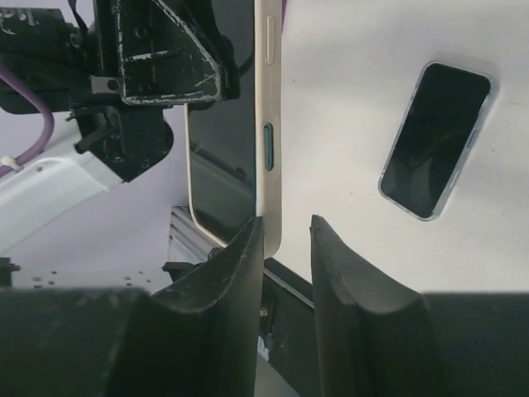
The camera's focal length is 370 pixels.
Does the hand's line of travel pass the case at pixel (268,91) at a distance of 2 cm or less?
No.
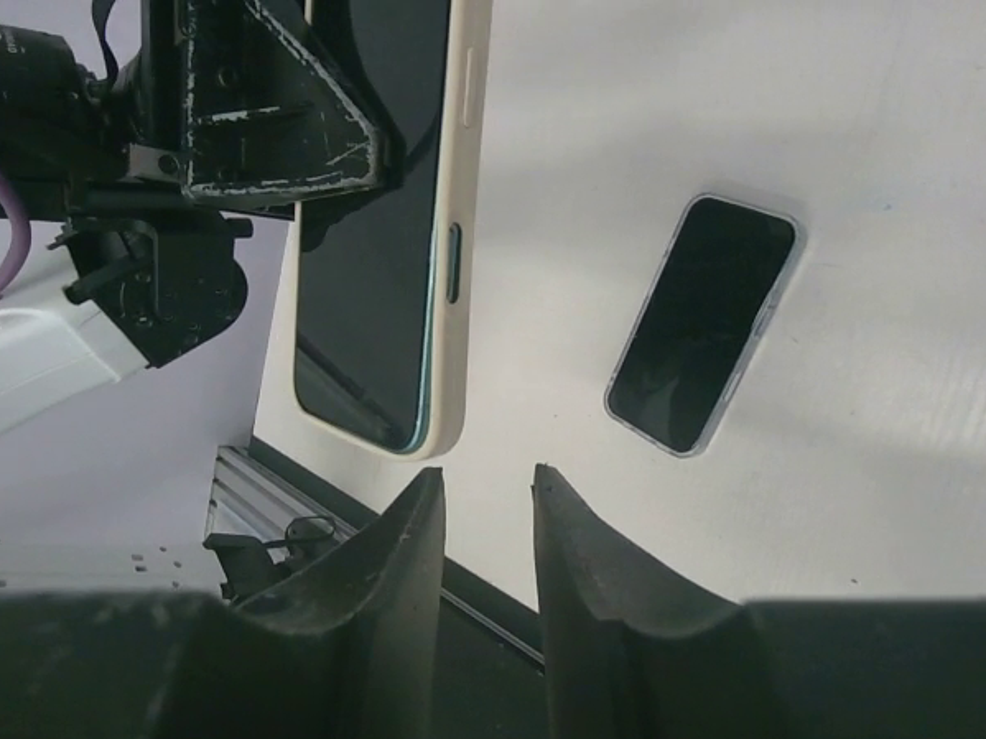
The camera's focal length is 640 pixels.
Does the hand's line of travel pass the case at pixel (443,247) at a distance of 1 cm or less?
No.
